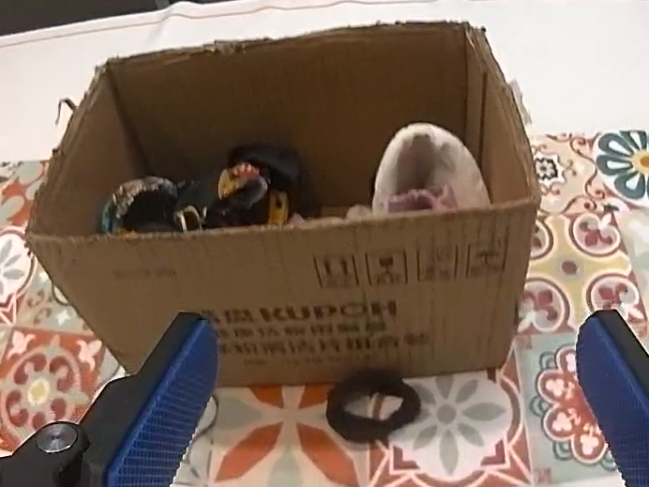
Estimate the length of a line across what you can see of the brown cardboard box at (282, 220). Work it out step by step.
Real size: about 20.1 cm
Opposite edges: (267, 40), (296, 382)
Size in pixels = sqrt((296 - 267)^2 + (382 - 40)^2) = 343 px
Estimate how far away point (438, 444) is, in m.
0.301
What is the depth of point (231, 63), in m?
0.338
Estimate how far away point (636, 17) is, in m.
0.642
